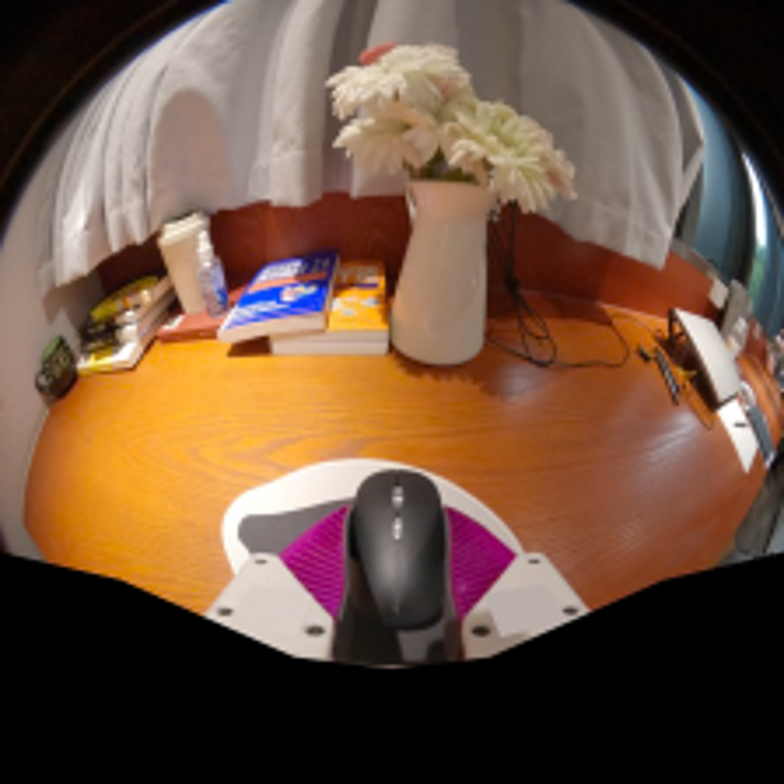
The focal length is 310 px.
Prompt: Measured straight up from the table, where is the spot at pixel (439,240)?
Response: 14.9 cm.

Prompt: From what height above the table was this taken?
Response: 24.6 cm.

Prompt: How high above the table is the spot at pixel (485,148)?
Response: 25.5 cm.

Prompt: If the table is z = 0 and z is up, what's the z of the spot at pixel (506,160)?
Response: 24.9 cm.

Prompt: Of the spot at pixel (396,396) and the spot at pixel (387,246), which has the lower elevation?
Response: The spot at pixel (396,396).

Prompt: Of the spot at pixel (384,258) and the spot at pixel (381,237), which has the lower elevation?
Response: The spot at pixel (384,258).

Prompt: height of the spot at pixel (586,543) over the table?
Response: 0.0 cm.

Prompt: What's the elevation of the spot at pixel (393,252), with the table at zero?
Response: 5.6 cm.

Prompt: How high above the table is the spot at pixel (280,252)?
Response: 6.5 cm.

